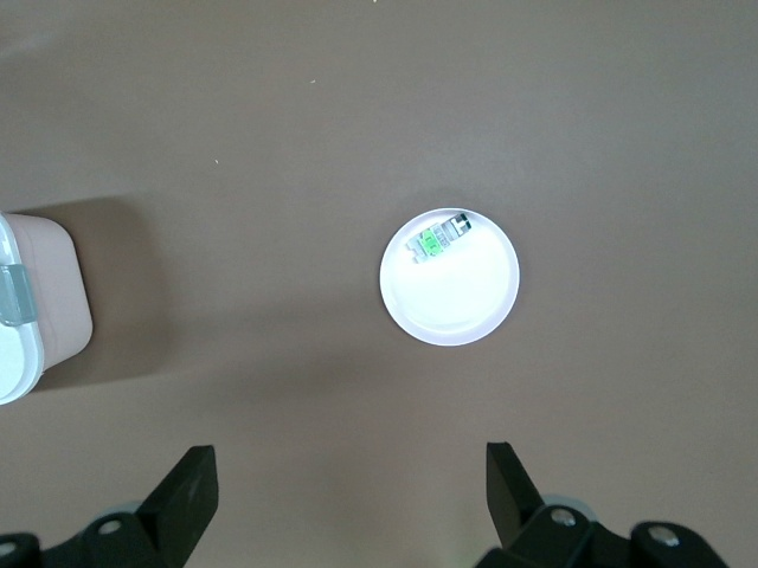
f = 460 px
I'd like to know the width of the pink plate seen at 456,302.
18.6 centimeters wide.
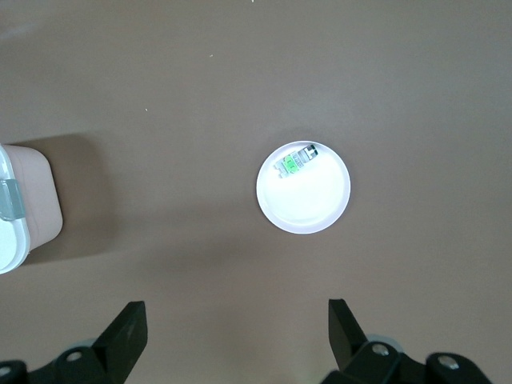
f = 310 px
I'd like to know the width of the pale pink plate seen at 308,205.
18.6 centimeters wide.
